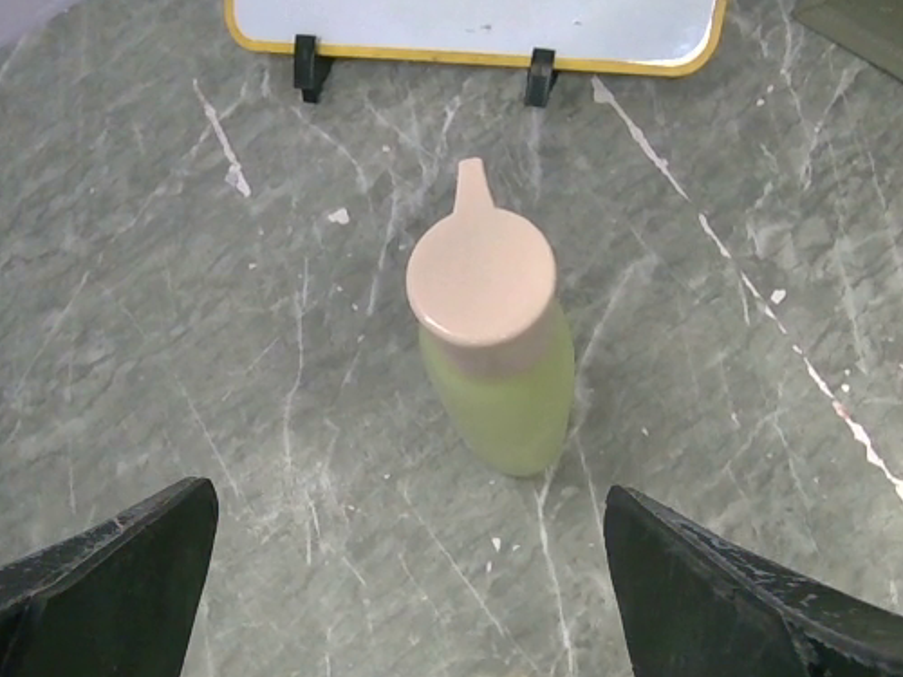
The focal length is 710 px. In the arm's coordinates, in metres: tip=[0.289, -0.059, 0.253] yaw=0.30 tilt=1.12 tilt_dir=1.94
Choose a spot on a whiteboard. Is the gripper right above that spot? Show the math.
Whiteboard: at (605, 20)
Where the gripper would land: (493, 550)
Gap right in the image ≈ 0.074 m
Gap up in the image ≈ 0.294 m
Image right, in the arm's axes = (cos(yaw), sin(yaw)) = (cos(0.30), sin(0.30)) = (0.955, 0.296)
Image up, in the arm's axes = (-sin(yaw), cos(yaw)) = (-0.296, 0.955)
Move = gap right × image right + gap up × image up = 0.074 × (0.955, 0.296) + 0.294 × (-0.296, 0.955) = (-0.016, 0.303) m
New position = tip + move = (0.289, -0.059) + (-0.016, 0.303) = (0.273, 0.244) m
Distance to move = √((-0.016)² + 0.303²) = 0.303 m
Lined up (within 0.02 m)? 0.303 ≥ 0.02, so no
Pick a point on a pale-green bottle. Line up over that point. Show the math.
Pale-green bottle: at (481, 269)
Where the gripper would land: (493, 550)
Gap right in the image ≈ 0.010 m
Gap up in the image ≈ 0.080 m
Image right, in the arm's axes = (cos(yaw), sin(yaw)) = (cos(0.30), sin(0.30)) = (0.955, 0.296)
Image up, in the arm's axes = (-sin(yaw), cos(yaw)) = (-0.296, 0.955)
Move = gap right × image right + gap up × image up = 0.010 × (0.955, 0.296) + 0.080 × (-0.296, 0.955) = (-0.014, 0.079) m
New position = tip + move = (0.289, -0.059) + (-0.014, 0.079) = (0.275, 0.020) m
Distance to move = √((-0.014)² + 0.079²) = 0.080 m
Lined up already (within 0.02 m)? 0.080 ≥ 0.02, so no
